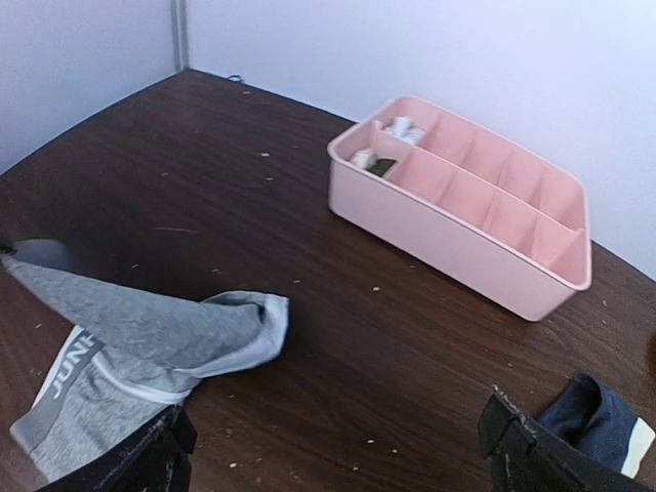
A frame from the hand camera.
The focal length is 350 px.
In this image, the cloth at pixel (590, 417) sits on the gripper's right.
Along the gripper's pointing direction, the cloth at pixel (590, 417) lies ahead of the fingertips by 0.09m.
